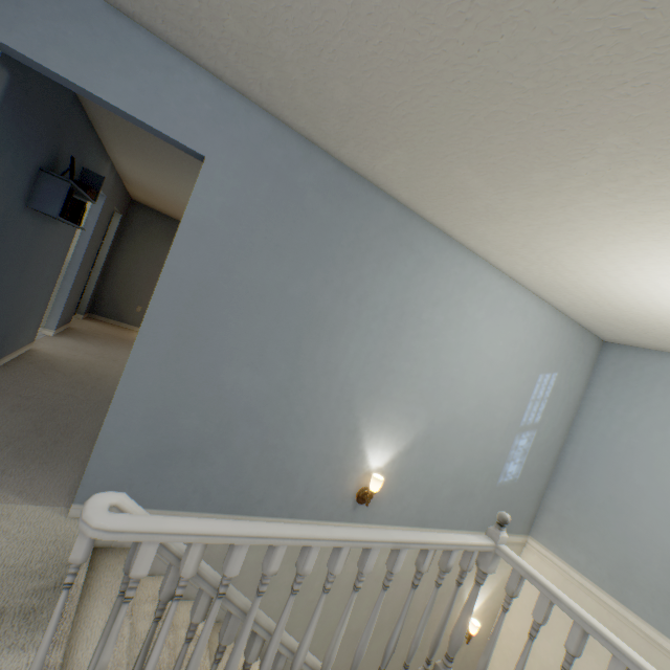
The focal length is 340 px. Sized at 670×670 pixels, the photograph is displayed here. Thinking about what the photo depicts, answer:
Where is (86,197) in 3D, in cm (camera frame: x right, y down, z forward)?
(-238, -132, 320)

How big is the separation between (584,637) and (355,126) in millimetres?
2410

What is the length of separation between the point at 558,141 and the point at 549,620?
4.55m

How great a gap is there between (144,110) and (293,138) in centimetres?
78

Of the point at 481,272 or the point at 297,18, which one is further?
the point at 481,272

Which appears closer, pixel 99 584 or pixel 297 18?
pixel 297 18

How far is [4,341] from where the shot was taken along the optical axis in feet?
10.3

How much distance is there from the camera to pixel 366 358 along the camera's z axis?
98.7 inches

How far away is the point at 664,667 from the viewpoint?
2.79 metres

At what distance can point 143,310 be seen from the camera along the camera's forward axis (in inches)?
279

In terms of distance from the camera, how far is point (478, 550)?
1534mm

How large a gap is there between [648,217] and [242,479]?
8.77 ft

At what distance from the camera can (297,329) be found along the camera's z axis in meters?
2.23

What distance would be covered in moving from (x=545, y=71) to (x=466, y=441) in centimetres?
283

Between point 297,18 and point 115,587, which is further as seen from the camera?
point 115,587

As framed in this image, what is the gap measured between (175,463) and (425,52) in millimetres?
2352

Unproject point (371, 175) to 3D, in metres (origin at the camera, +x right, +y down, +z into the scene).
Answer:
(0.23, -1.04, 2.17)

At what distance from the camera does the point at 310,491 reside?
2490 millimetres

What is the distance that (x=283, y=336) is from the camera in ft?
7.19

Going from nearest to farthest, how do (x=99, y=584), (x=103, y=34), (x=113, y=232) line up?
(x=103, y=34) → (x=99, y=584) → (x=113, y=232)

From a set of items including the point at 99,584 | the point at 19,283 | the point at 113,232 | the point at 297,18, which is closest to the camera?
the point at 297,18

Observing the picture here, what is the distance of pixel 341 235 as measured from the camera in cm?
225

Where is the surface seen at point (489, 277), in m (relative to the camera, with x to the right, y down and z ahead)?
(1.35, -0.50, 2.92)
